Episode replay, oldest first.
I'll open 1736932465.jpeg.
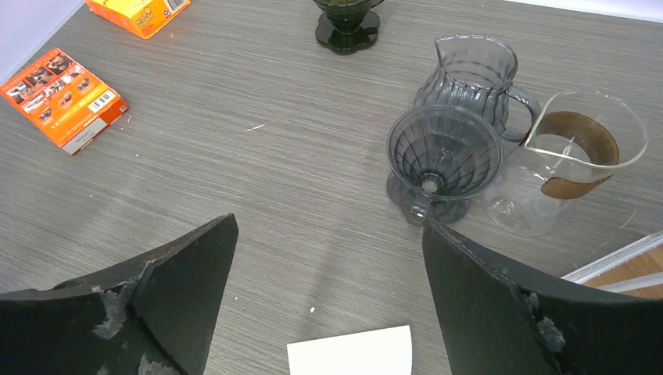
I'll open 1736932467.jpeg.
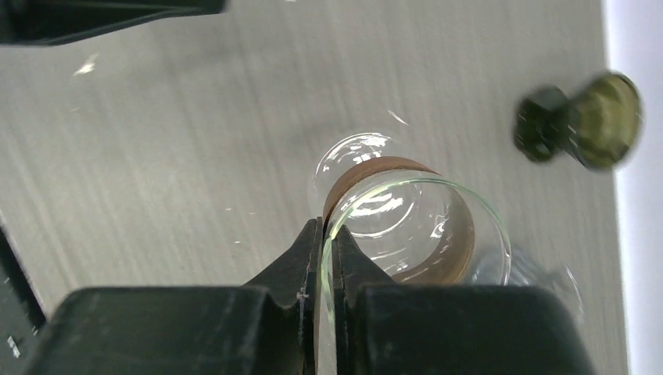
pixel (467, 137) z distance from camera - 404 mm
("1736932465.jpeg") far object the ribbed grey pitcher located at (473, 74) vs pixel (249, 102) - pixel (249, 102)
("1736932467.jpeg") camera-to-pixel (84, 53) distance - 279 mm
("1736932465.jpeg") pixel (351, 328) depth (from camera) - 327 mm
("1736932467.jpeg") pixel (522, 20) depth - 406 mm
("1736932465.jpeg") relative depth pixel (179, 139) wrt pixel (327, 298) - 106 mm
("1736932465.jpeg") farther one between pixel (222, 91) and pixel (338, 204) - pixel (222, 91)
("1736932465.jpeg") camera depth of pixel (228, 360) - 324 mm
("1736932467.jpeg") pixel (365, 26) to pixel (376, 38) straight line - 16 mm
